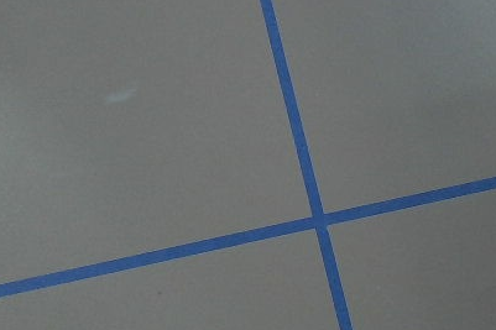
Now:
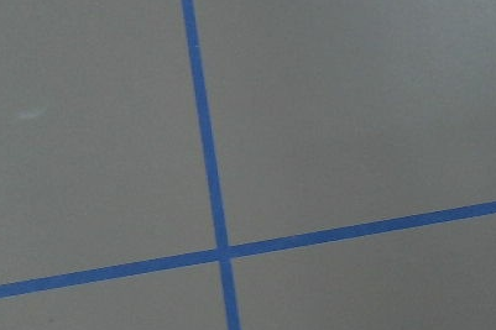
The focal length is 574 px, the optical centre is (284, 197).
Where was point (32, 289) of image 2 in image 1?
[138, 264]
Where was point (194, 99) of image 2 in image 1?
[279, 74]
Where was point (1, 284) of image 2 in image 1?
[108, 261]
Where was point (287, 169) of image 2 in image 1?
[375, 137]
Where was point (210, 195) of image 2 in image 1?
[302, 166]
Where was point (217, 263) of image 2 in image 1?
[314, 231]
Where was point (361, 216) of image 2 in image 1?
[451, 178]
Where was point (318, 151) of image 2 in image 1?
[403, 117]
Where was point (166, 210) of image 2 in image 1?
[260, 182]
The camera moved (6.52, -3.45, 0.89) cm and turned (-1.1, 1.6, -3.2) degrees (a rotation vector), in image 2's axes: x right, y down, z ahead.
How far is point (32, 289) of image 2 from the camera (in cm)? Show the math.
Same point in image 1: (138, 264)
Lens distortion: small
With the camera's turn undone = (138, 264) rotated by (1.1, -1.6, 3.2) degrees = (118, 245)
Disparity in x = 118 − 32 = 86 px
Pixels from centre = 118 − 284 = -166 px
Depth = (focal length × move right − pixels from centre × move ahead) ÷ disparity = (574 × 6.52 − (-166) × 0.89) ÷ 86 = (3742.48 − (-147.74)) ÷ 86 = 3890.22 ÷ 86 = 45.2 cm
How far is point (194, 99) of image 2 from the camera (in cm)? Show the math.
Same point in image 1: (279, 74)
Lens distortion: small
With the camera's turn undone = (279, 74) rotated by (1.1, -1.6, 3.2) degrees = (270, 62)
Disparity in x = 270 − 194 = 76 px
Pixels from centre = 270 − 284 = -14 px
Depth = (focal length × move right − pixels from centre × move ahead) ÷ disparity = (574 × 6.52 − (-14) × 0.89) ÷ 76 = (3742.48 − (-12.46)) ÷ 76 = 3754.94 ÷ 76 = 49.4 cm
